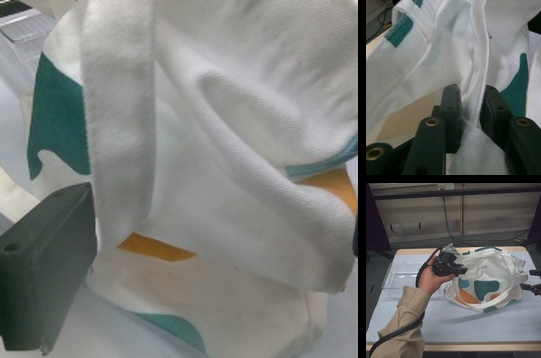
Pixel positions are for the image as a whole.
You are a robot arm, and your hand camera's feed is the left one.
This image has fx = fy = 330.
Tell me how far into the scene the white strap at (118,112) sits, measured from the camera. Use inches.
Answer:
Depth: 3.4 in.
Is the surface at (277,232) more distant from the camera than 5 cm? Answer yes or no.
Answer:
yes
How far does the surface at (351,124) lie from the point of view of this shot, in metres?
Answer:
Roughly 0.110 m from the viewpoint.
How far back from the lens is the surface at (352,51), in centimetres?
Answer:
Somewhere near 8.6 cm.
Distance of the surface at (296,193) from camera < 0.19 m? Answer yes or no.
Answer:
yes
